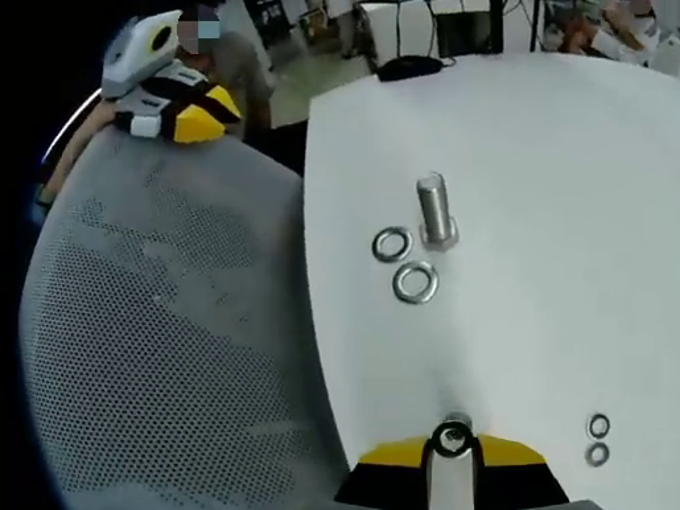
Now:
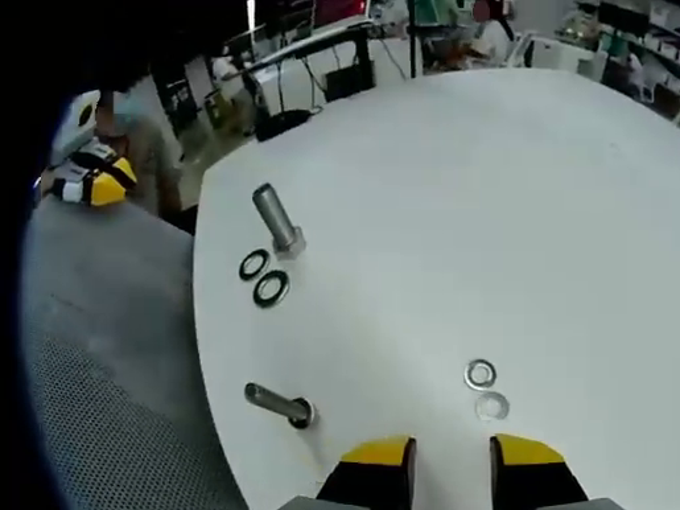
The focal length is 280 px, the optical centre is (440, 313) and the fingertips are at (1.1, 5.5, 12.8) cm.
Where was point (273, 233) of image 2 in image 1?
[427, 222]
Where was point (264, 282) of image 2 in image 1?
[406, 271]
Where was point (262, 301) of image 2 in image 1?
[403, 295]
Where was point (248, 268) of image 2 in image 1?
[384, 247]
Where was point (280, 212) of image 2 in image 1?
[443, 203]
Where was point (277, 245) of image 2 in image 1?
[429, 235]
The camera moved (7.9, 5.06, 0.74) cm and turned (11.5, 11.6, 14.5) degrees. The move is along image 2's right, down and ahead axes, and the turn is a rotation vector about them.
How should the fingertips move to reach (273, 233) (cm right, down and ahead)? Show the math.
Match in image 1: (427, 222)
Lens distortion: too large to triangulate
Estimated depth ≈ 19.7 cm
Right of the camera ≈ -13.9 cm
Down from the camera ≈ -6.7 cm
Offset = (right, down, depth) - fingertips = (-13.9, -6.7, 19.7) - (1.1, 5.5, 12.8) = (-15.0, -12.2, 6.9) cm
Between the fingers? no
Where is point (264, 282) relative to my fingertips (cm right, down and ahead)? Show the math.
Match in image 1: (406, 271)
Lens distortion: too large to triangulate
Estimated depth ≈ 20.6 cm
Right of the camera ≈ -15.1 cm
Down from the camera ≈ -2.7 cm
Offset = (right, down, depth) - fingertips = (-15.1, -2.7, 20.6) - (1.1, 5.5, 12.8) = (-16.2, -8.2, 7.8) cm
Between the fingers? no
